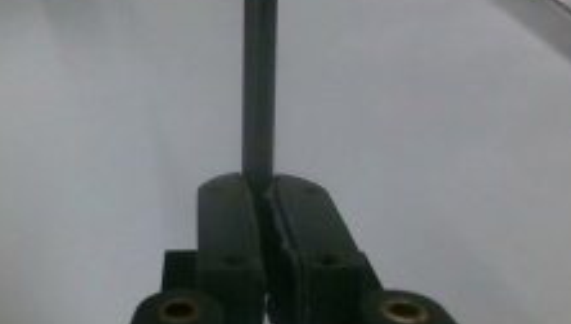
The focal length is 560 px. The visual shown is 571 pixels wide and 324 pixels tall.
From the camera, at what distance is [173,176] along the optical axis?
0.222 m

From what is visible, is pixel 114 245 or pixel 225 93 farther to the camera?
pixel 225 93

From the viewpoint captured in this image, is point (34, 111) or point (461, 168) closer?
point (461, 168)

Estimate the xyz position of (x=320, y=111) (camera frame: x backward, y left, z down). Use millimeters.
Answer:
(-238, -13, -21)

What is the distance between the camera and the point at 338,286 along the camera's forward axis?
73 mm

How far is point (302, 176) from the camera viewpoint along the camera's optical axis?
21.7 centimetres

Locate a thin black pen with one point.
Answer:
[261,34]

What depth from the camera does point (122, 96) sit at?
0.255 meters

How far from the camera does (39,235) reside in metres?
0.206

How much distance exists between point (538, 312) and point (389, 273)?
4.4 centimetres

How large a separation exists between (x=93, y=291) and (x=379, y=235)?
0.102m

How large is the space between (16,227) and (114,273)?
5.0 centimetres

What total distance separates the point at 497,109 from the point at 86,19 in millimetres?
212

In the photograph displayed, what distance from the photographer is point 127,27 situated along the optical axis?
0.955 ft

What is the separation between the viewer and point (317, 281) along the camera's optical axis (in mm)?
73

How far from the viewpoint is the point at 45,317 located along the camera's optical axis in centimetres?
18.3

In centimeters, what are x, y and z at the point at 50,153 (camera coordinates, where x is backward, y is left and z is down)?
(-23.5, 10.4, -0.4)

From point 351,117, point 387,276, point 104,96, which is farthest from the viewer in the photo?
point 104,96
